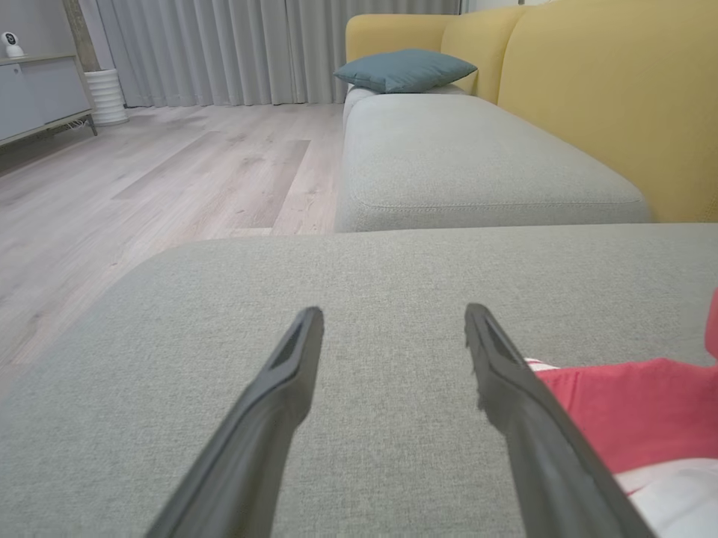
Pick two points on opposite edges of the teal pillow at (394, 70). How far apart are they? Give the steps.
Physical span ≈ 65.4 cm
Edges: (334, 73), (476, 68)
Span in the image = sqrt((476 - 334)^2 + (73 - 68)^2) = 142 px
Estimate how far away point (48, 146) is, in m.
2.17
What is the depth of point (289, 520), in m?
0.17
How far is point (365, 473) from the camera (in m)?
0.19
